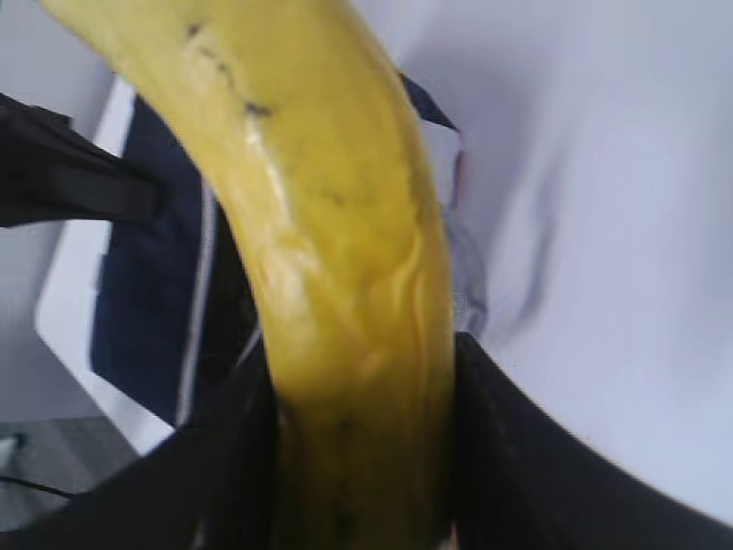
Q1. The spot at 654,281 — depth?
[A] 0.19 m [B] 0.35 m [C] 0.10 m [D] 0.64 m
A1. [B]

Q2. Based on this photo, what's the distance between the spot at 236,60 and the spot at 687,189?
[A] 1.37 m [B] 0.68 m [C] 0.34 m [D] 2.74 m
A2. [C]

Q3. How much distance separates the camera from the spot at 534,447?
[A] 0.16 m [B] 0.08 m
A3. [B]

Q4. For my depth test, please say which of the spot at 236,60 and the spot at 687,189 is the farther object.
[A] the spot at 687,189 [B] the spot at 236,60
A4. [A]

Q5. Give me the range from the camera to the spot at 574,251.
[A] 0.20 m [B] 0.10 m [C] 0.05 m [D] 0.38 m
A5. [D]

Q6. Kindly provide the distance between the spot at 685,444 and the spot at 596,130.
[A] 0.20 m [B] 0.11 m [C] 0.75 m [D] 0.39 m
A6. [A]

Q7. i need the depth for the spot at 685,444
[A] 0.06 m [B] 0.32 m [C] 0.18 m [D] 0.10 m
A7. [B]

